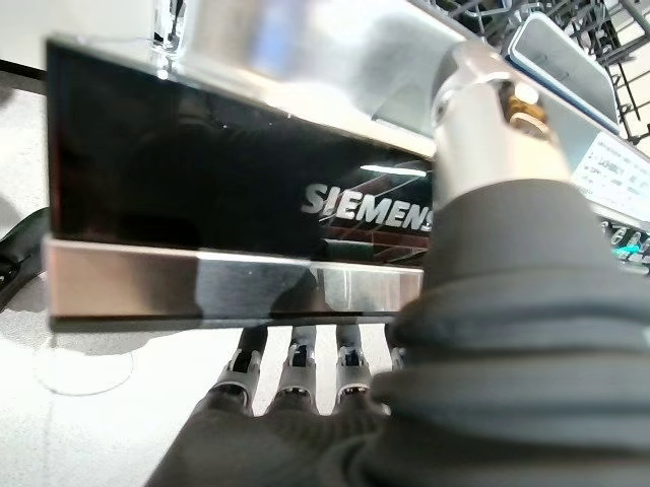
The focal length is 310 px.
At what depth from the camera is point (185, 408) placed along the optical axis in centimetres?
54.8

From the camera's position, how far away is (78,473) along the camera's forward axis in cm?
46.6

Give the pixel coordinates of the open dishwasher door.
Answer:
(234, 193)
